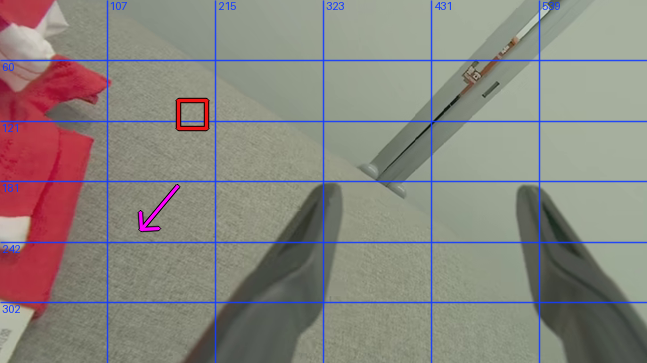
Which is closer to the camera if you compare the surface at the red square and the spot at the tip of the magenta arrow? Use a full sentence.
Comparing the surface at the red square and the spot at the tip of the magenta arrow, the smaller distance from the camera belongs to the spot at the tip of the magenta arrow.
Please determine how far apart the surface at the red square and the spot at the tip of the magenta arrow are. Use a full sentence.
The distance of the surface at the red square from the spot at the tip of the magenta arrow is about 126 mm.
